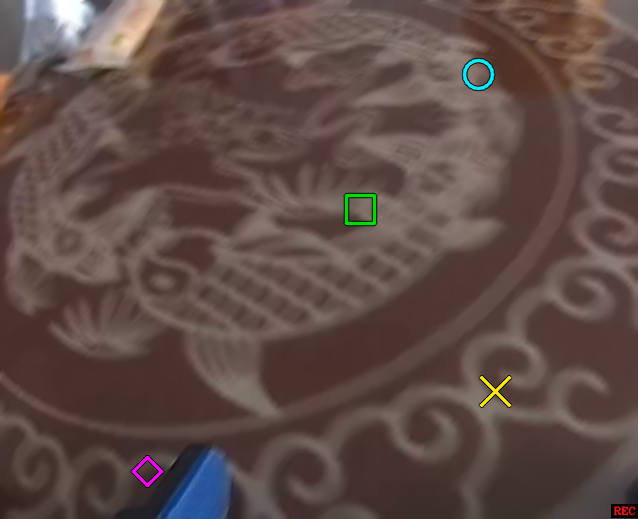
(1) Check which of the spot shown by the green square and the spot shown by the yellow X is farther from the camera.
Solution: the spot shown by the green square
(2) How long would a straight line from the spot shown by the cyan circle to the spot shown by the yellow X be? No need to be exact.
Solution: approx. 13 cm
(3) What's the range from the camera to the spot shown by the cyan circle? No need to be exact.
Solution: approx. 20 cm
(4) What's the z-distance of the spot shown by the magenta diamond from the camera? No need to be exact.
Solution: approx. 13 cm
